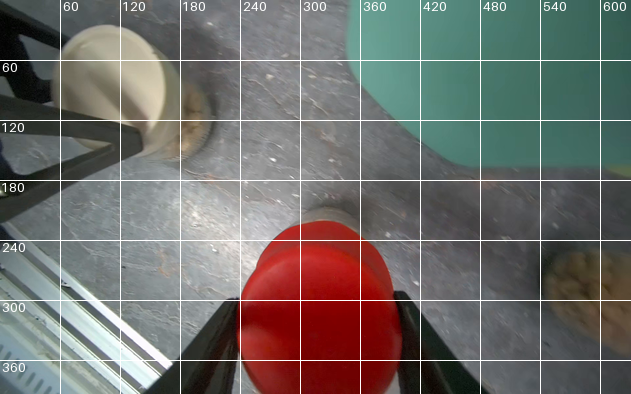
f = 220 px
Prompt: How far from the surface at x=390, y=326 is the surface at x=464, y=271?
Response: 19.1 centimeters

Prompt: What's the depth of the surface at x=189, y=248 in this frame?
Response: 22.6 centimeters

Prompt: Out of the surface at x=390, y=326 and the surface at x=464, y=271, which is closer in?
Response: the surface at x=390, y=326

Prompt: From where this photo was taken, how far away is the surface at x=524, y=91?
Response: 10.3 centimeters

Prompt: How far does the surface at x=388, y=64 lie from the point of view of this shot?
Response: 16.1 centimeters

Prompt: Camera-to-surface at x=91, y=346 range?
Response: 23.3 centimeters

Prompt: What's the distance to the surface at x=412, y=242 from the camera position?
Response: 21.8 centimeters

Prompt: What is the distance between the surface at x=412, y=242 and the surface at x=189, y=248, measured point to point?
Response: 22.5 centimeters

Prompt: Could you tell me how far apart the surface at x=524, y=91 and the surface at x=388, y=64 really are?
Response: 8.4 centimeters

